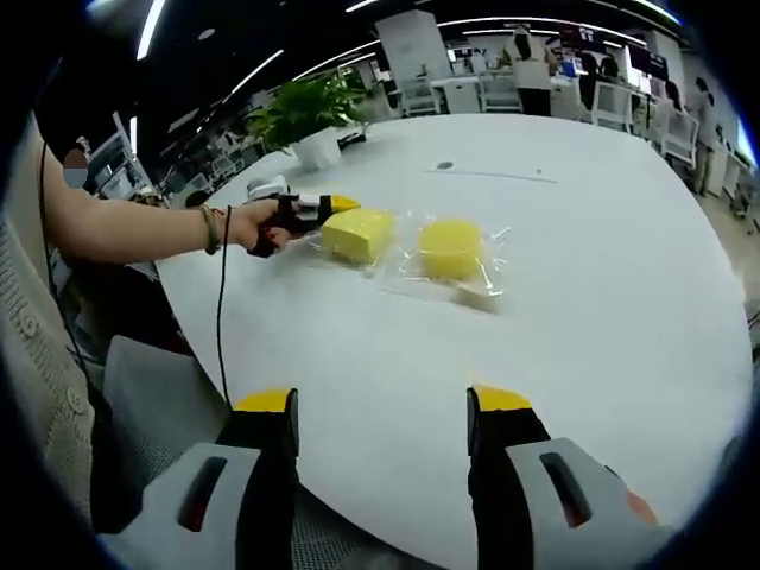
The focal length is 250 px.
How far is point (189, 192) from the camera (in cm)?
219.8
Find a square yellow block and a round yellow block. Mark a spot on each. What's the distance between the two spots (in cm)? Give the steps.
Square yellow block: at (359, 232), depth ~ 34.3 cm
Round yellow block: at (451, 247), depth ~ 27.9 cm
Gap in the image plane ~ 11.5 cm
Depth gap = 34.3 - 27.9 = 6.4 cm
Distance = sqrt(gap in the image plane**2 + depth gap**2) = sqrt(11.5**2 + 6.4**2) = 13.2 cm
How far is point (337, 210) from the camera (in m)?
0.39
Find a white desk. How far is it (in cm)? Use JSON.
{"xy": [594, 285], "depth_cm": 21.6}
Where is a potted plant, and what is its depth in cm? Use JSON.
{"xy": [312, 119], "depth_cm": 63.3}
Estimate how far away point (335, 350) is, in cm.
27.7
